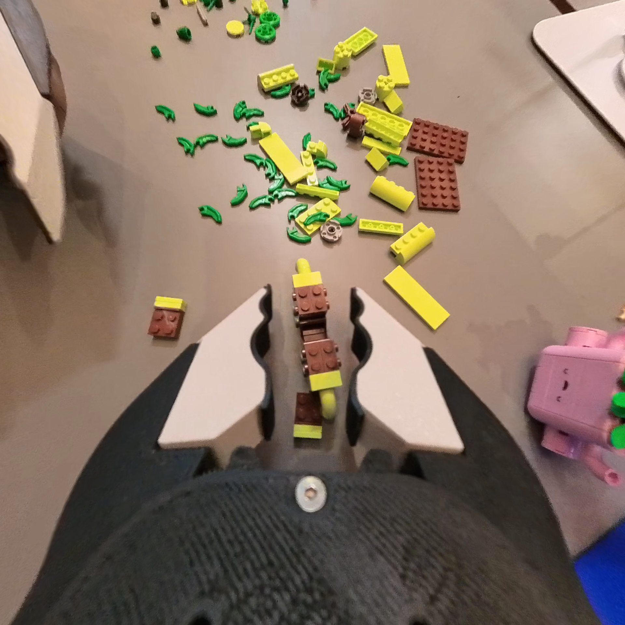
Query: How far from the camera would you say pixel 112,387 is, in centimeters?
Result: Roughly 15.6 cm.
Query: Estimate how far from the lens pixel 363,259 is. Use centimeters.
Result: That's 18.9 cm.
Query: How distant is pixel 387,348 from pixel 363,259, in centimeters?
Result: It comes to 11.1 cm.
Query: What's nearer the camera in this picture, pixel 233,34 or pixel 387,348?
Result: Pixel 387,348 is nearer the lens.
